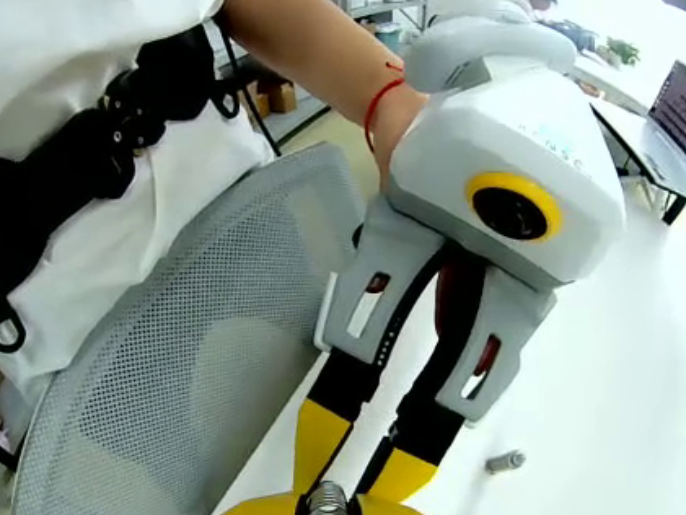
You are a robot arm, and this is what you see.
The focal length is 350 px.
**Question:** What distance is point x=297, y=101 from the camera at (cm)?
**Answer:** ~181.1 centimetres

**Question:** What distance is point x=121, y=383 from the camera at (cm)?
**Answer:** ~20.9 centimetres

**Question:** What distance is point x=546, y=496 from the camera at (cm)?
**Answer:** ~23.1 centimetres

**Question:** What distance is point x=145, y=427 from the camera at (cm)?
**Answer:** ~21.8 centimetres

